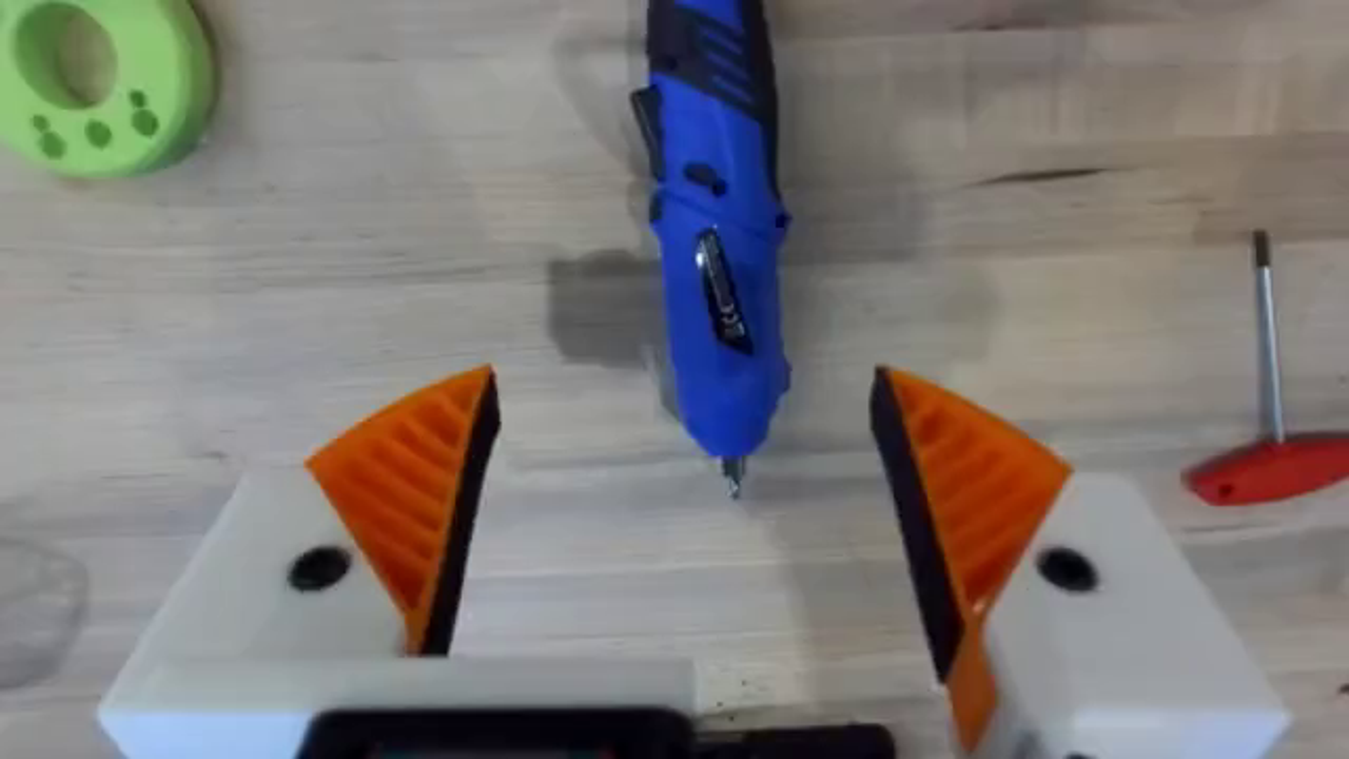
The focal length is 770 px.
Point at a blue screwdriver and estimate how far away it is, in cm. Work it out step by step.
Location: (705, 106)
Edge pixels: (660, 252), (782, 239)
Size in the image = √((782 − 660)² + (252 − 239)²) = 123 px
Real size ≈ 4.7 cm
Depth = focal length × real size ÷ size in the image = 770 × 4.7 ÷ 123 = 29.4 cm
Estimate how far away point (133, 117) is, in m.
0.293
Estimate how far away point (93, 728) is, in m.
0.398
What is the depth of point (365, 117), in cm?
31.4
